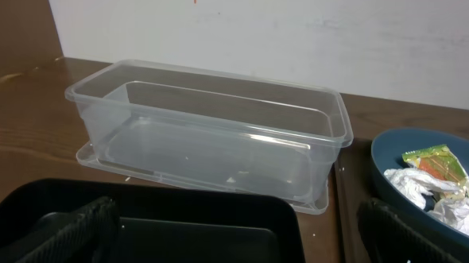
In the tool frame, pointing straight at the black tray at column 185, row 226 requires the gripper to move down.
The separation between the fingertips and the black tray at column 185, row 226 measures 198 millimeters.
